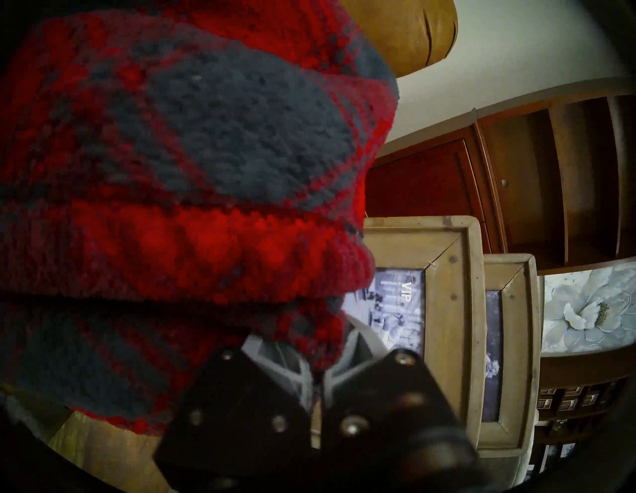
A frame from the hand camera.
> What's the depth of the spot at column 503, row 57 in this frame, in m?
About 0.925 m from the camera.
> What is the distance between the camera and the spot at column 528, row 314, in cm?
The depth is 37.6 cm.
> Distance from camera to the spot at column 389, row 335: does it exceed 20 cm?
yes
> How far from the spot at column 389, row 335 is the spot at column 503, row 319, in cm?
I'd say 27.7 cm.
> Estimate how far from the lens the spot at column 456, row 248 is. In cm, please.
Its depth is about 28.5 cm.
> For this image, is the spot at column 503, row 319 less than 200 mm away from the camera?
no
